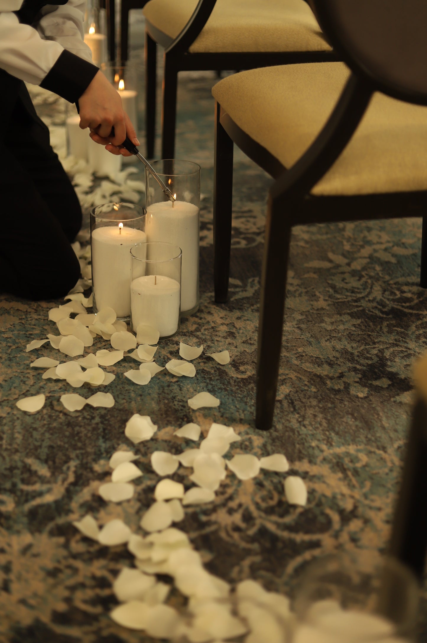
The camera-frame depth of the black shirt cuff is 1.66 m.
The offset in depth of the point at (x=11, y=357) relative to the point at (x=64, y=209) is -0.36 m.
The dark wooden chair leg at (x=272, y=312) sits 1.44 m from the camera.
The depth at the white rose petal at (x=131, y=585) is 1.26 m.
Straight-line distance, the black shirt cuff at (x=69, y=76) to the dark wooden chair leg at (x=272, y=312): 0.59 m.
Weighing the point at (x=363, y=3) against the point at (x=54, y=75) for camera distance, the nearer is the point at (x=363, y=3).
